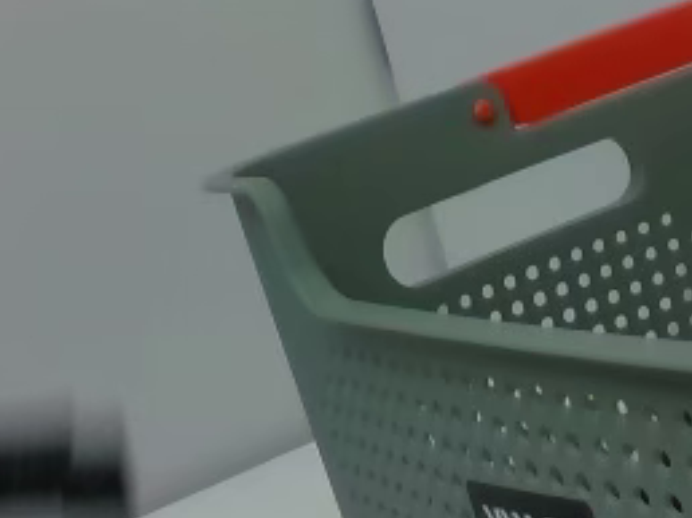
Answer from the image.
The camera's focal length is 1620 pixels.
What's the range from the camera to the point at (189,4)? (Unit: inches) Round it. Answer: ~35 inches
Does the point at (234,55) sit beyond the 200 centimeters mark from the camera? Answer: Nope
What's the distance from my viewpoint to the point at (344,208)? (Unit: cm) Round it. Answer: ~57 centimeters
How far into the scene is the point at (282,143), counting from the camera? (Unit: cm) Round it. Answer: ~92 centimeters
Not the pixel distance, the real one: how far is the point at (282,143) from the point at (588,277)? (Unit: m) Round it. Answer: ~0.34 meters
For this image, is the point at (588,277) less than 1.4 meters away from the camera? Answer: Yep
